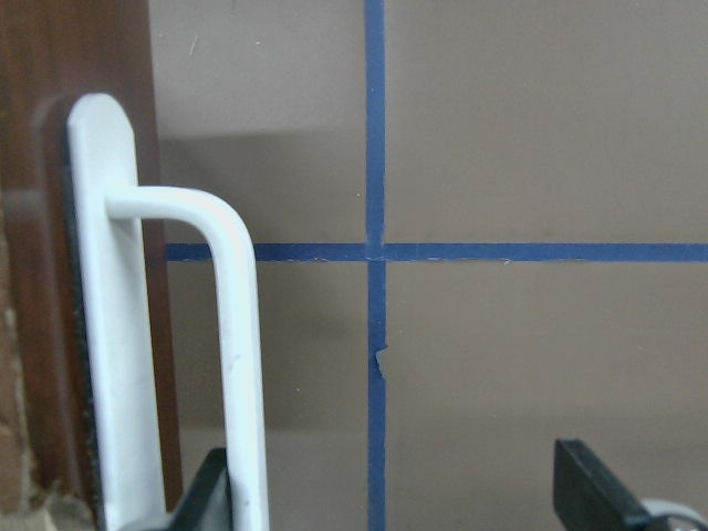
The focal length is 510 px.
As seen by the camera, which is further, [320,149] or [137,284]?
[320,149]

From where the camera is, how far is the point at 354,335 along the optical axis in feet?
0.93

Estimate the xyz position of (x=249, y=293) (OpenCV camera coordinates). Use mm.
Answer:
(-30, 9, 140)

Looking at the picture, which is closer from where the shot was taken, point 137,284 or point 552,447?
point 137,284

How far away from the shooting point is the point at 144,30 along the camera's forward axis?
166mm

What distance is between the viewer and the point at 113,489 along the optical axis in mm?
134

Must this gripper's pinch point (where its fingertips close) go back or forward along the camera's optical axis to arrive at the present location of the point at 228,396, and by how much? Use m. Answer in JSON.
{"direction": "back", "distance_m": 0.022}

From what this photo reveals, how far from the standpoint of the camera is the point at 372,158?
0.27 metres

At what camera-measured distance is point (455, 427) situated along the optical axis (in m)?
0.29

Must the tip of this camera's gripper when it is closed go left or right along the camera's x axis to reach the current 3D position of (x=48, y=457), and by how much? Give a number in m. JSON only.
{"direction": "left", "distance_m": 0.089}

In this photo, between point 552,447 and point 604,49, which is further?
point 552,447

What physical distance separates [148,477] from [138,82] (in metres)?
0.12

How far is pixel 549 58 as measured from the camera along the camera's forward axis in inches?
10.31

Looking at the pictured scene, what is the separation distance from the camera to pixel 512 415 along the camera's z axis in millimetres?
285

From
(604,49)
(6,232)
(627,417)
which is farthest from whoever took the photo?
(627,417)

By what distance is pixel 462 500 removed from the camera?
0.956 ft

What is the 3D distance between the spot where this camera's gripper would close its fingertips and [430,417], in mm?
133

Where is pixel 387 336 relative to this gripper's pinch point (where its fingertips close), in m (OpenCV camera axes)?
(0.004, -0.019, 0.122)

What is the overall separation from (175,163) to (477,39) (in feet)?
0.56

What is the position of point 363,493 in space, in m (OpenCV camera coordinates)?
(0.002, 0.133, 0.293)

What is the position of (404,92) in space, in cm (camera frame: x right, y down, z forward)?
(2.3, -8.9, 26.6)

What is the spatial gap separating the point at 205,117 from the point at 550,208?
189 mm

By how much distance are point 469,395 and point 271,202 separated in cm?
15.2

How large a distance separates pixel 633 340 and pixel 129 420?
0.829 ft

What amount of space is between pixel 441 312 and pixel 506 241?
0.05 metres

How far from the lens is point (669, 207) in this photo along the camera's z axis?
0.27m

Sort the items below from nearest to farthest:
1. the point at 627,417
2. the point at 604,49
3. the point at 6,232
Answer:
the point at 6,232
the point at 604,49
the point at 627,417
